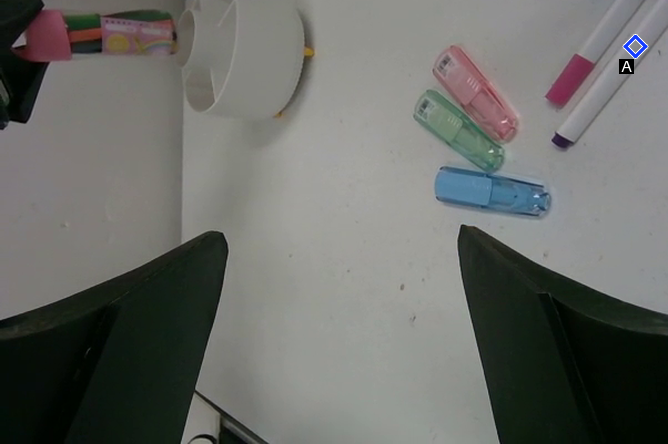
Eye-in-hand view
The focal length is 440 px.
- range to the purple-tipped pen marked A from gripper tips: 20 cm
